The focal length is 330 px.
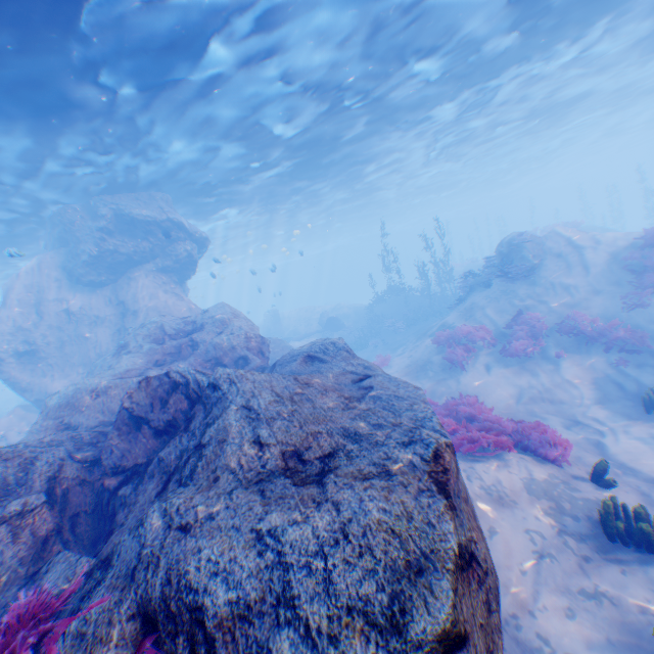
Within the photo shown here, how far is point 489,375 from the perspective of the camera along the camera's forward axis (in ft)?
41.9

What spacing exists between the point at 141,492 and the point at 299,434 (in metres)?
2.63

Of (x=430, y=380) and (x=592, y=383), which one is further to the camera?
(x=430, y=380)

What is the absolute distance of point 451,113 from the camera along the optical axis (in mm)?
19828

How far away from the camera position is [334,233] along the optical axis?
181ft

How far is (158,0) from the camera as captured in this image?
26.3 ft

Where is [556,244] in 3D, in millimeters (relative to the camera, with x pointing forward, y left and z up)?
(16500, -11576, 4151)

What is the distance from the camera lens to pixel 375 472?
334 cm

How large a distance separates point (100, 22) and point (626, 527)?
1531cm

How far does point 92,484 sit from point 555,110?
3450 cm

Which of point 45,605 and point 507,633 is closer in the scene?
point 45,605

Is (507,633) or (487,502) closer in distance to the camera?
(507,633)

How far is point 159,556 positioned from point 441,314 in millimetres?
25477

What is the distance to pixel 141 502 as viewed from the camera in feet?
14.9

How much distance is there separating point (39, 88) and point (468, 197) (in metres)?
61.6

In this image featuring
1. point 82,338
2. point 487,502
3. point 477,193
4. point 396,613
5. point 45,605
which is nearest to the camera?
point 396,613

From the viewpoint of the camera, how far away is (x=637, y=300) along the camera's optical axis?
1215 cm

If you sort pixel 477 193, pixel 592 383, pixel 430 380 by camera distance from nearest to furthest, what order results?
1. pixel 592 383
2. pixel 430 380
3. pixel 477 193

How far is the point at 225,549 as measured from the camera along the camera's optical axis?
9.20 feet

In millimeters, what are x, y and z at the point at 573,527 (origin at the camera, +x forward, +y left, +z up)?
(5488, -4142, -3370)

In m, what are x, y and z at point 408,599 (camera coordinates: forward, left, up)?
(2.30, -0.57, -1.91)

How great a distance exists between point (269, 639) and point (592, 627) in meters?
4.60

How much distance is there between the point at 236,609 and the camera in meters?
2.45
